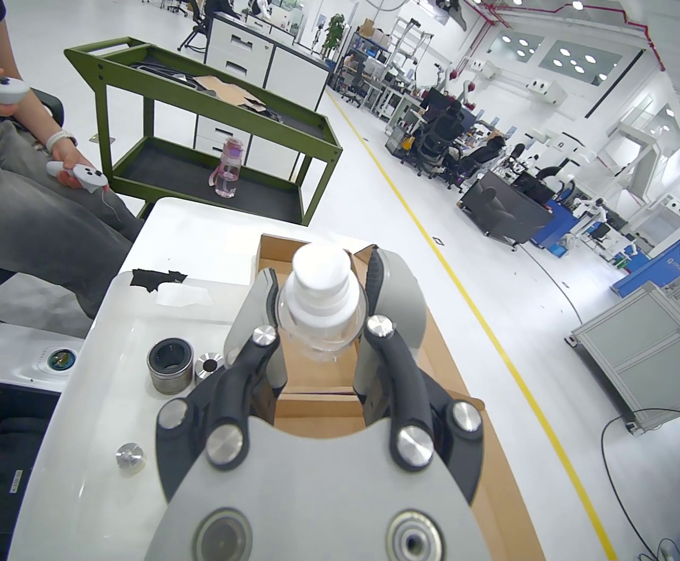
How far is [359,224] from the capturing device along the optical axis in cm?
217.9

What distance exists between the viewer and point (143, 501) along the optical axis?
0.265m

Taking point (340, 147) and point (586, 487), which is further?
point (586, 487)

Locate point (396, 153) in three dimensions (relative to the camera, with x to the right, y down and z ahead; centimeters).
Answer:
(119.2, -213.8, 454.9)

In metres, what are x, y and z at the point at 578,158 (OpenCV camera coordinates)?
(3.205, -1.454, 3.010)

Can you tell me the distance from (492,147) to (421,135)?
1210 mm

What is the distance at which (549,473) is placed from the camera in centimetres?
121.7

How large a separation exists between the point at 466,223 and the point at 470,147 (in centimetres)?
196.3

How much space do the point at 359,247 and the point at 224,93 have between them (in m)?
0.650

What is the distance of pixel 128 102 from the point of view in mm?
2142

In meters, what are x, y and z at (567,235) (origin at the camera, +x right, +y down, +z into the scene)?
(4.726, -0.715, 4.779)

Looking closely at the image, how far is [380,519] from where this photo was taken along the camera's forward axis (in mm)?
47

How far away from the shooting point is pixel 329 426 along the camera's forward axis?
390 millimetres

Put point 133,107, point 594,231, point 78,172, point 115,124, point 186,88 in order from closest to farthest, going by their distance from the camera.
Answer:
point 78,172 < point 186,88 < point 115,124 < point 133,107 < point 594,231

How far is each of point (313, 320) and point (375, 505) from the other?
0.058 meters

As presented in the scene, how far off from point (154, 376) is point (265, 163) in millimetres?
2028

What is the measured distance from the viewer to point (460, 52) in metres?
6.208

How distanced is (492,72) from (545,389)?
7665 mm

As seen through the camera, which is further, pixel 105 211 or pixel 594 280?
pixel 594 280

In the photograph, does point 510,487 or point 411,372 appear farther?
point 510,487

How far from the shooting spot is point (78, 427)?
0.923 ft

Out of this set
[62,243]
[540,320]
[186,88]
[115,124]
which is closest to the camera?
[62,243]

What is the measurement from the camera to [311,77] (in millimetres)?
1607
